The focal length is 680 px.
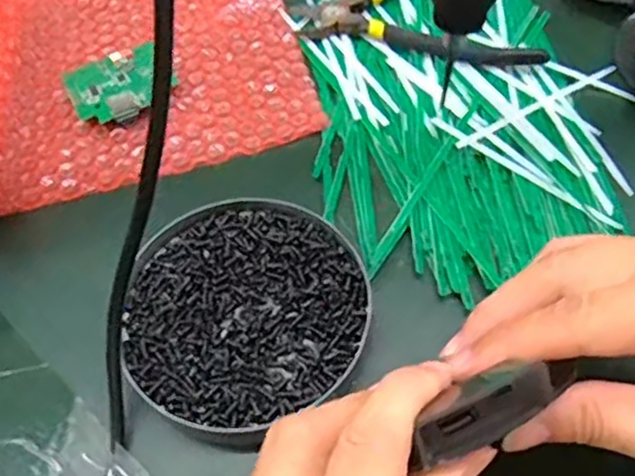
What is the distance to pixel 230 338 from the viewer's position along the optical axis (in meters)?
0.298

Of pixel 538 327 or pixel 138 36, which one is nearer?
pixel 538 327

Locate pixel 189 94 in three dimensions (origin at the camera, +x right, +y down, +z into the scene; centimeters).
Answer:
(-7.5, -8.4, 39.9)

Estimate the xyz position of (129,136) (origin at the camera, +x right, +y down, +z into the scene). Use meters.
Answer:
(-0.107, -0.058, 0.386)

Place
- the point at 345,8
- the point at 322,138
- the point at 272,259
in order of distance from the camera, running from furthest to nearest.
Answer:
1. the point at 345,8
2. the point at 322,138
3. the point at 272,259

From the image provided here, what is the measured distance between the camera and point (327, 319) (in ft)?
0.995

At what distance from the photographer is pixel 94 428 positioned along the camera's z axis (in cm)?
29.5

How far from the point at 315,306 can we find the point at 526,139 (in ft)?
0.488

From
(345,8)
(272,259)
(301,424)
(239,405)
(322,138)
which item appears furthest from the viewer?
(345,8)

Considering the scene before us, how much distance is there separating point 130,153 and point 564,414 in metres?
0.263

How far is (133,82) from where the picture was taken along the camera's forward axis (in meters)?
0.398

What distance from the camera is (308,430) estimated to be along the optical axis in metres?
0.204

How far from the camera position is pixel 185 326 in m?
0.300

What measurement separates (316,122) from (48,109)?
0.159 meters

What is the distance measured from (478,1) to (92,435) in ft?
0.809

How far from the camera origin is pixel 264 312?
306 mm

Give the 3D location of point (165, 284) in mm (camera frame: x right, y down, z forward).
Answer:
(-70, 21, 313)

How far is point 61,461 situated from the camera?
11.43 inches

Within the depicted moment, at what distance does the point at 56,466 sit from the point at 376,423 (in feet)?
0.547

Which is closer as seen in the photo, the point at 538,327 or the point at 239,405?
the point at 538,327

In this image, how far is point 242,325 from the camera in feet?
0.995

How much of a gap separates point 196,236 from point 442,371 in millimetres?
156

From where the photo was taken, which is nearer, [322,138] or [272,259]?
[272,259]
